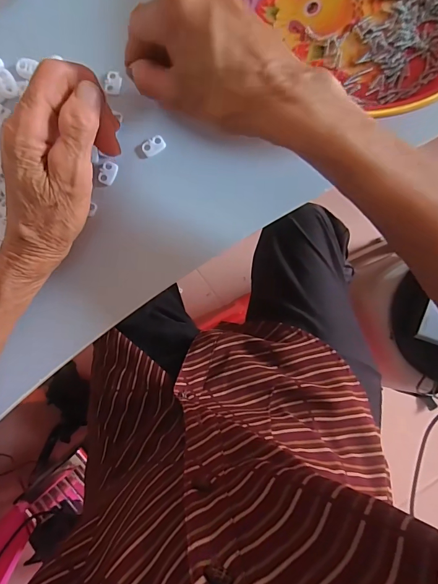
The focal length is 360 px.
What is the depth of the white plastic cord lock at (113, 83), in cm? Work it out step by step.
Opposite edges: (112, 71), (112, 95)
True size ≈ 2.0 cm
Size in the image = 95 - 71 = 24 px
Depth = focal length · true size / size in the image = 360 · 2.0 / 24 = 30.0 cm
